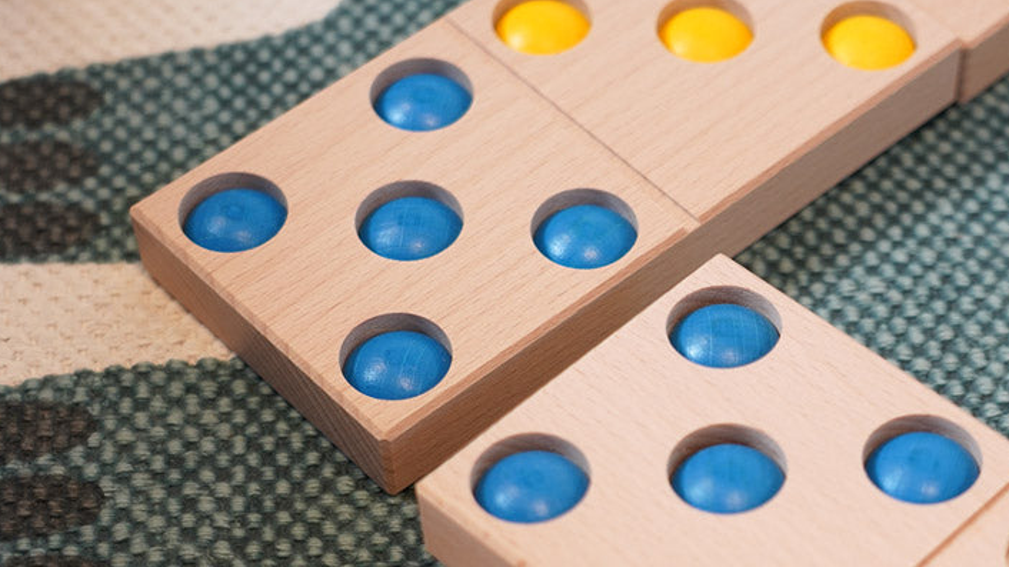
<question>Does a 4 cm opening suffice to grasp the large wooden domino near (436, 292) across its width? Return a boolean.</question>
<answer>false</answer>
